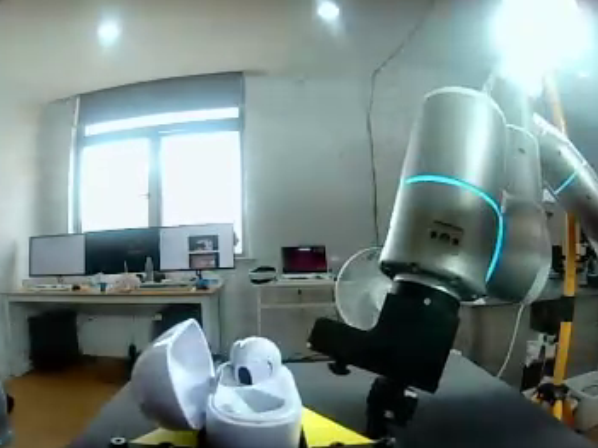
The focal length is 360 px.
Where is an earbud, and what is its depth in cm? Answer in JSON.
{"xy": [254, 356], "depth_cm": 11.1}
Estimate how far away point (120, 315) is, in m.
2.937
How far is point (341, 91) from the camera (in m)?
2.748
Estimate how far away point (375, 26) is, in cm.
206.8
